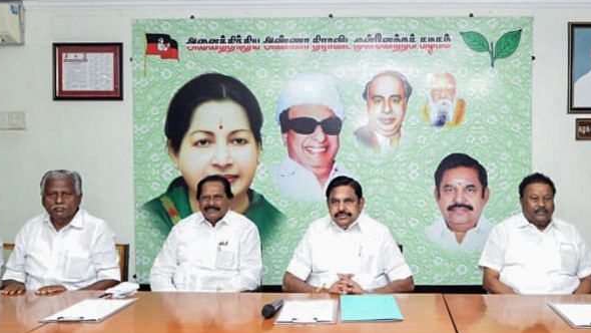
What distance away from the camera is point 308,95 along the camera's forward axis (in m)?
3.87

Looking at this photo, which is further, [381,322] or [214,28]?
[214,28]

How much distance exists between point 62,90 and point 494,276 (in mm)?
3143

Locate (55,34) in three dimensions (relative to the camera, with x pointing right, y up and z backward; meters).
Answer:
(-1.71, 0.94, -4.00)

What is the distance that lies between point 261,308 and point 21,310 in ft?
3.08

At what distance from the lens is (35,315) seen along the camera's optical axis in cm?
209

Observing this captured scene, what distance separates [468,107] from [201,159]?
1.89 metres

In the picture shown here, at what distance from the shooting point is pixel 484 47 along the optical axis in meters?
3.78

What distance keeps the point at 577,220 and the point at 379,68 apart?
173cm

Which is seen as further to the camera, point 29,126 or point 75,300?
point 29,126

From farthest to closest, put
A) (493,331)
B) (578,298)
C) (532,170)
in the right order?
1. (532,170)
2. (578,298)
3. (493,331)

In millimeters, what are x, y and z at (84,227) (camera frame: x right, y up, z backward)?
(-1212, -349, -3207)

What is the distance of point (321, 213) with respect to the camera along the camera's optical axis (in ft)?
12.7

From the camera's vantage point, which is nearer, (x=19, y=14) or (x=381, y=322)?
(x=381, y=322)

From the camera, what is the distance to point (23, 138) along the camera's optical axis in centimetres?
405

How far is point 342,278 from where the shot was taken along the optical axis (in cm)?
264

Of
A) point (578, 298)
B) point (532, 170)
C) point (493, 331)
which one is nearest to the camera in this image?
point (493, 331)

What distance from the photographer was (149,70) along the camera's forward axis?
3937 mm

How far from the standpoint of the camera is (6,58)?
13.3ft

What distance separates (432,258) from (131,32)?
8.68 ft

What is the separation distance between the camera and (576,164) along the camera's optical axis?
3772 millimetres

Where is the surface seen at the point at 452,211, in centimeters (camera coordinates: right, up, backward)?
(109, -31, -383)

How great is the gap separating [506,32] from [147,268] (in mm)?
3002
